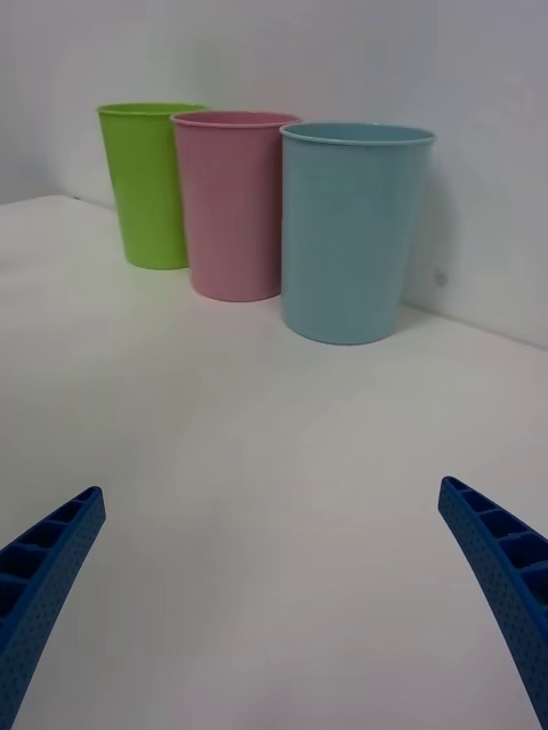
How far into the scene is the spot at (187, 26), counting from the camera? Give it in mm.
651 mm
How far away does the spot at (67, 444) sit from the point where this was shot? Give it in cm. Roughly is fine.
39 cm
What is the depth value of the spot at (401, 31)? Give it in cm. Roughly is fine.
49 cm
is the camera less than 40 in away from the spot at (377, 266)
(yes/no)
yes
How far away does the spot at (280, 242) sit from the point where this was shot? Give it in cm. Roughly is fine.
59 cm
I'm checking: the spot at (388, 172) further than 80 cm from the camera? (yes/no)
no
